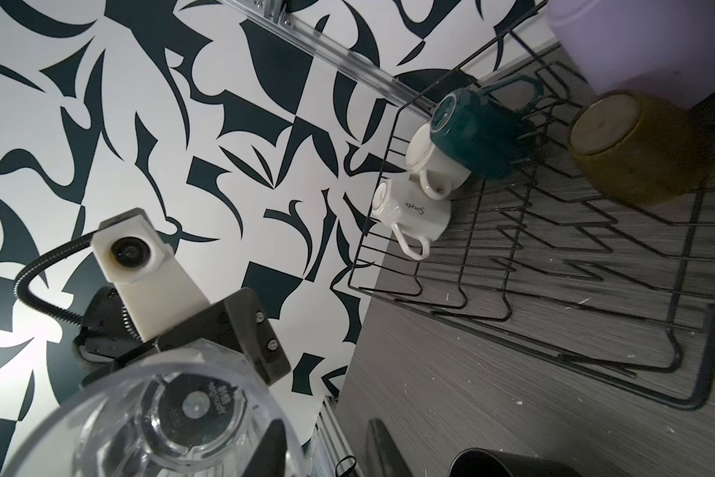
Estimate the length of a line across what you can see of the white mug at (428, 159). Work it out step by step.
Real size ≈ 10.3 cm
Opposite edges: (411, 140), (454, 189)
Apparent size = √((454 − 411)² + (189 − 140)²) = 65 px
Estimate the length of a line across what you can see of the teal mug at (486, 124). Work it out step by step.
Real size ≈ 11.8 cm
Opposite edges: (432, 115), (532, 132)
Apparent size = √((532 − 432)² + (132 − 115)²) = 101 px
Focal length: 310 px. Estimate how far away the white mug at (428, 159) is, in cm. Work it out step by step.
Distance = focal length × real size ÷ apparent size = 310 × 10.3 ÷ 65 = 49.1 cm
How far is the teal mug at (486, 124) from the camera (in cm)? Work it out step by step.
Distance = focal length × real size ÷ apparent size = 310 × 11.8 ÷ 101 = 36.2 cm
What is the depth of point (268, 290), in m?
0.70
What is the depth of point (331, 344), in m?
0.75
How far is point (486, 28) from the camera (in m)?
0.50
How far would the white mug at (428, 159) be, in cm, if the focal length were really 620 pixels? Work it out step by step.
Distance = focal length × real size ÷ apparent size = 620 × 10.3 ÷ 65 = 98.2 cm
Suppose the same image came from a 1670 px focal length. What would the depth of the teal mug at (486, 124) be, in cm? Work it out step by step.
Distance = focal length × real size ÷ apparent size = 1670 × 11.8 ÷ 101 = 195.1 cm
